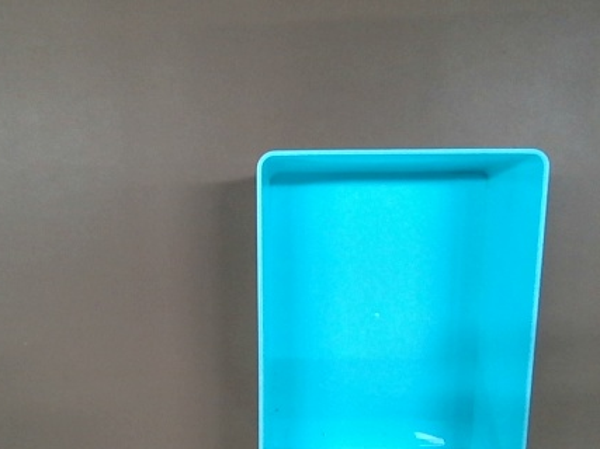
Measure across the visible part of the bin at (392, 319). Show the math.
Physical size ≈ 25.8 cm
Edge pixels: (259, 328), (537, 328)
Apparent size = 537 - 259 = 278 px
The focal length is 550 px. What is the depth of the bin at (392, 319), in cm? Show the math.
Depth = focal length × physical size / apparent size = 550 × 25.8 / 278 = 51.0 cm
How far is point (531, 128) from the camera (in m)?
0.528
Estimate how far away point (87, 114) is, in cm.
53.9
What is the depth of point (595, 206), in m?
0.538
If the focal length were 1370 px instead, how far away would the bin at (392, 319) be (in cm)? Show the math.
Depth = focal length × physical size / apparent size = 1370 × 25.8 / 278 = 127.1 cm
